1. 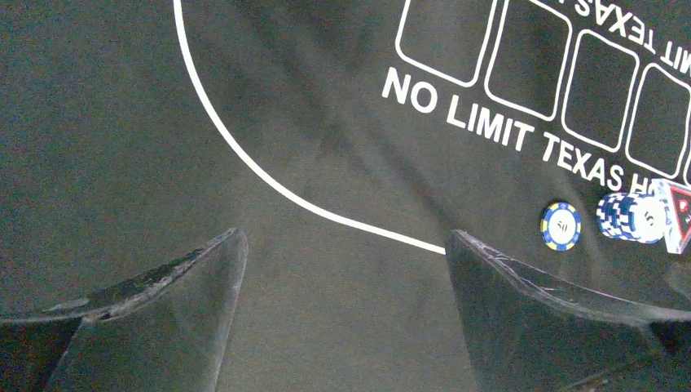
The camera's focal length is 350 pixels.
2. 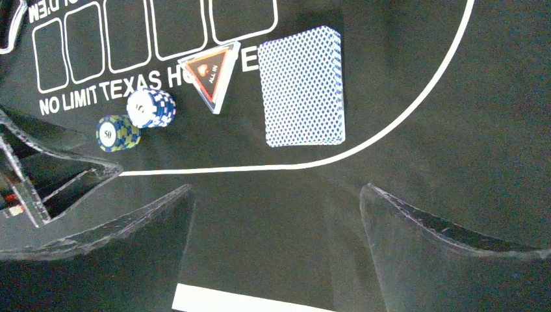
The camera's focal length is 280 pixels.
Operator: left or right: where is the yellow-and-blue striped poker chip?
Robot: left
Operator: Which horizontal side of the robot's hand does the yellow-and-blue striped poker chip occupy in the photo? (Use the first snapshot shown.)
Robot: right
